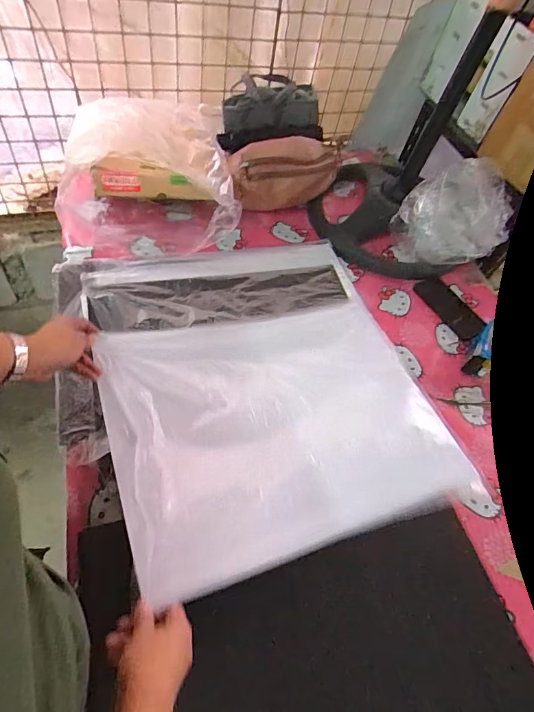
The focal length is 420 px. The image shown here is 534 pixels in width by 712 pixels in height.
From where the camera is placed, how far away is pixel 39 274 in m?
1.137

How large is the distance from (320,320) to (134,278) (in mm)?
357

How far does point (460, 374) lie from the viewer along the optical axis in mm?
796

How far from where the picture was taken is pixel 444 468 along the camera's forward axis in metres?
0.626

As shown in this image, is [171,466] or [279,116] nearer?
[171,466]

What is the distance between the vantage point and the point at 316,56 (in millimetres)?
985

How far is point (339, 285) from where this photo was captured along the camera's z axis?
87.9 cm

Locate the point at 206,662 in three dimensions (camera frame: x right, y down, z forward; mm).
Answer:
(-73, 369, 504)

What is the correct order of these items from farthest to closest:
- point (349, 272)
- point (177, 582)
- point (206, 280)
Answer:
point (349, 272)
point (206, 280)
point (177, 582)

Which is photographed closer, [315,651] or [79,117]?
[315,651]

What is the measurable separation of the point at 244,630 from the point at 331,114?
45.15 inches

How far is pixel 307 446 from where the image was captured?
613 mm

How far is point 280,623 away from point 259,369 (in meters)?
0.359

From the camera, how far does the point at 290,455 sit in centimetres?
60.0

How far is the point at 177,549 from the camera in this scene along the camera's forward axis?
1.642 feet

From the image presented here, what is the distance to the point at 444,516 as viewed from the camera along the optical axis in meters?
0.585

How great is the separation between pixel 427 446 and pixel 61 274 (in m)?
0.701

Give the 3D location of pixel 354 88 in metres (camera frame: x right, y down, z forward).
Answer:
(0.220, -0.671, 1.055)

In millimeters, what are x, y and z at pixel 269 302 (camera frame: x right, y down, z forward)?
(5, -106, 824)

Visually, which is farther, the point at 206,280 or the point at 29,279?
the point at 29,279

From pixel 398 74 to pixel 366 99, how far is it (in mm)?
123

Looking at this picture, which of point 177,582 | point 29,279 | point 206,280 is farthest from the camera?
point 29,279

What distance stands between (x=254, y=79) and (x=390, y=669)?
1.137 metres
